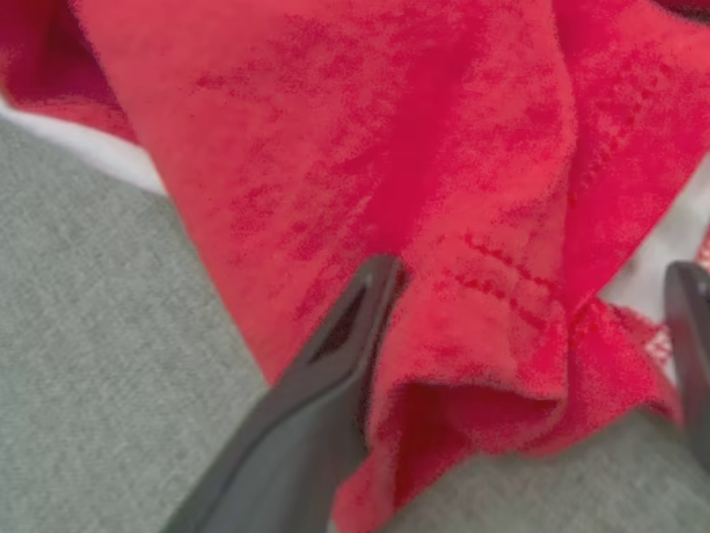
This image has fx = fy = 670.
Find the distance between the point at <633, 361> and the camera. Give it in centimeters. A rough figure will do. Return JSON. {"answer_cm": 9}
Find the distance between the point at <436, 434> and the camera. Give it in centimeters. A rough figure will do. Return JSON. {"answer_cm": 10}
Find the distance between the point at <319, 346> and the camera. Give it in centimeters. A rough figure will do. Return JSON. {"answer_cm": 9}
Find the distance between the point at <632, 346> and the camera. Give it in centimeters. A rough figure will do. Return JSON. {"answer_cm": 9}
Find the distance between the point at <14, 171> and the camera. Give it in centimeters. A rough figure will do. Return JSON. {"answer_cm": 18}
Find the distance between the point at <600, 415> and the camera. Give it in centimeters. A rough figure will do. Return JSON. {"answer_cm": 9}
